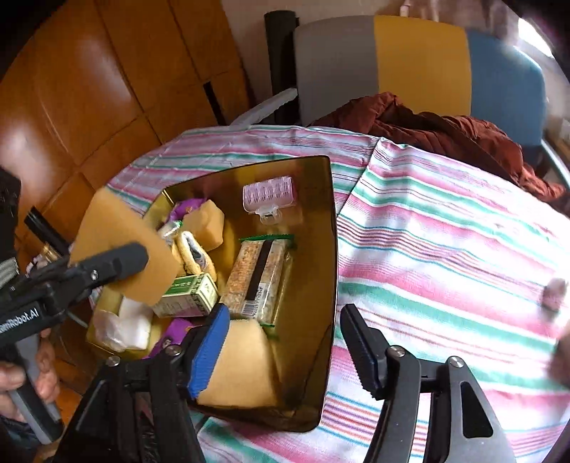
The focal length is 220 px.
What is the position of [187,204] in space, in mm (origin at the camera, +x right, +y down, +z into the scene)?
(-144, -66, 299)

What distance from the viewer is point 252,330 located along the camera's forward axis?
0.482ft

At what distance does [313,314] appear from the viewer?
188mm

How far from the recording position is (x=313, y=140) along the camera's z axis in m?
0.377

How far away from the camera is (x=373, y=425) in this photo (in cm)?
11.4

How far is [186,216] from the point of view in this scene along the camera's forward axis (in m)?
0.274

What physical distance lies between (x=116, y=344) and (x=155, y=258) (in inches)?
5.07

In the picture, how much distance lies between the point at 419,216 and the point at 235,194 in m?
0.256

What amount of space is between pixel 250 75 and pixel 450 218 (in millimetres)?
1456

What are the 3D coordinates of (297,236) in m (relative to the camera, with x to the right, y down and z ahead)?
(0.015, -0.014, 0.247)

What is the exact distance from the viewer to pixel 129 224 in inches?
4.53

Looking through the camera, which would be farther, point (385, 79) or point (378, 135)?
point (385, 79)

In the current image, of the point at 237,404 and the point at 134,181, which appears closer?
the point at 237,404

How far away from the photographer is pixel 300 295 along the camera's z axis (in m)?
0.203

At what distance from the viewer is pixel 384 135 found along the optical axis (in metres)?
0.404

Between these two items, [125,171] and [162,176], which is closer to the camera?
[162,176]

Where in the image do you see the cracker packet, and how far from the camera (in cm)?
(258,278), 19.6 cm

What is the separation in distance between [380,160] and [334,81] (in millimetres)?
674
